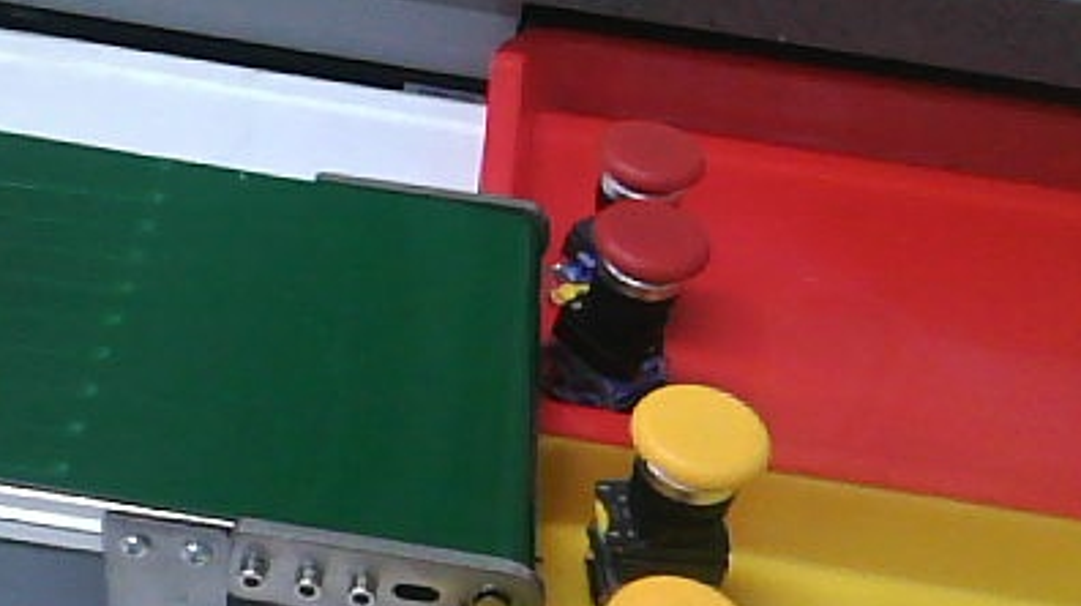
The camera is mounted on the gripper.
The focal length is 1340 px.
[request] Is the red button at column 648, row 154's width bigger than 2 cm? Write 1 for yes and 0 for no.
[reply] 1
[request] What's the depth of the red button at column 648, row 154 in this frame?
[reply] 46.6 cm
